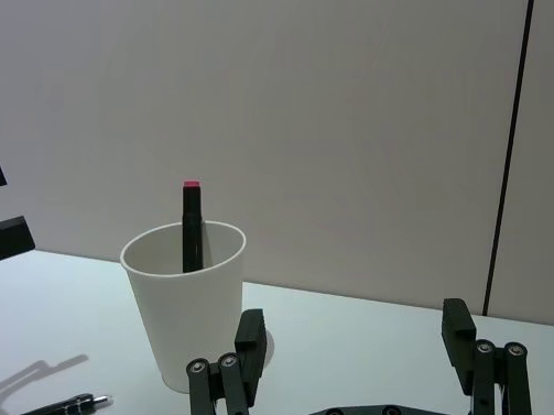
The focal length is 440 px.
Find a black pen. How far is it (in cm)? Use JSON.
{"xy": [79, 406], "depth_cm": 31.8}
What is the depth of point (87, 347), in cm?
39.5
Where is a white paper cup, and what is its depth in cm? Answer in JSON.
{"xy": [189, 310], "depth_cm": 29.7}
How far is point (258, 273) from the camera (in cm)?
48.9
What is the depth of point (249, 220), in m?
0.468
